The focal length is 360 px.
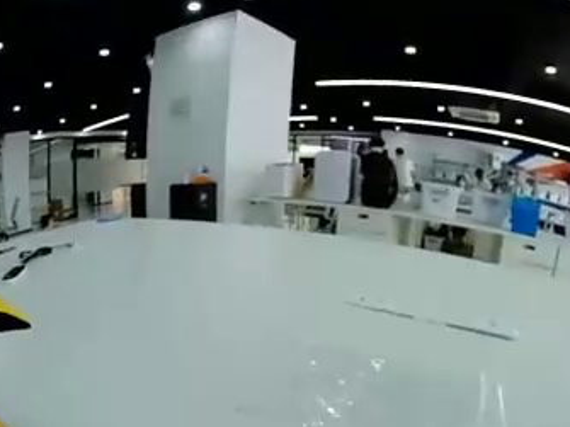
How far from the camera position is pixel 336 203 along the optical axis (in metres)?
2.44

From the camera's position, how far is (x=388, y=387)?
1.132ft

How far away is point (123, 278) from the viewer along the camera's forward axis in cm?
73.2

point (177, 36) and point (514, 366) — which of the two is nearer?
point (514, 366)

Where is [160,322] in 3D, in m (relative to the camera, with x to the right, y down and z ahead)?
(-0.192, 0.156, 0.505)

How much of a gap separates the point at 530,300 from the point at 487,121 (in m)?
5.44

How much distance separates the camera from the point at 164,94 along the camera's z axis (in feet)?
9.05

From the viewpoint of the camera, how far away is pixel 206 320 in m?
0.52

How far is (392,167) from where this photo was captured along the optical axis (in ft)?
7.90

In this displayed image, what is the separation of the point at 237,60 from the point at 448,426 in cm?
272.7

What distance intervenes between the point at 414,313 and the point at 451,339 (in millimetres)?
100

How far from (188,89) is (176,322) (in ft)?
8.27

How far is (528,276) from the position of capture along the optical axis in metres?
0.94

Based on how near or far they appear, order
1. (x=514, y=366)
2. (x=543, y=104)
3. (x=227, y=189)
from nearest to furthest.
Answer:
1. (x=514, y=366)
2. (x=227, y=189)
3. (x=543, y=104)

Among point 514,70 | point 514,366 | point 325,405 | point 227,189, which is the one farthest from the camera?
point 514,70

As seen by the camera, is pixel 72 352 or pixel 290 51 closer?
pixel 72 352

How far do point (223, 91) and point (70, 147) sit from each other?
4.77 metres

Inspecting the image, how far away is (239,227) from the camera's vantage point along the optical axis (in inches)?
57.91

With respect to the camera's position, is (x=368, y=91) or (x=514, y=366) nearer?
(x=514, y=366)

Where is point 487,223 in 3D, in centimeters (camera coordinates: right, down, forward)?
(139.6, 0.0, 223.2)

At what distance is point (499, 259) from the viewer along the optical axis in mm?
2059

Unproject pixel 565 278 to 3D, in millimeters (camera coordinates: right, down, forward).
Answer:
(1819, 292, 1797)

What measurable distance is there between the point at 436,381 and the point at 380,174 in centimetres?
218.1
